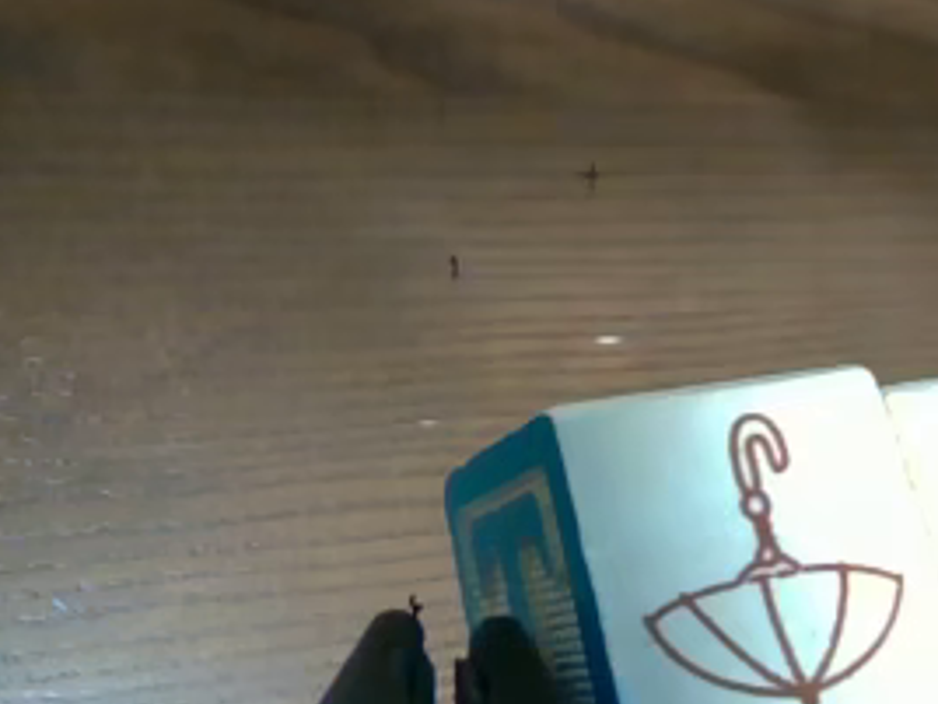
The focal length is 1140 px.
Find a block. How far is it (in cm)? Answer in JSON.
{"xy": [691, 534], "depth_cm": 8.8}
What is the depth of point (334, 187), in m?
0.222
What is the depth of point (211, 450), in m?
0.207
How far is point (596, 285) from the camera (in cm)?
24.3
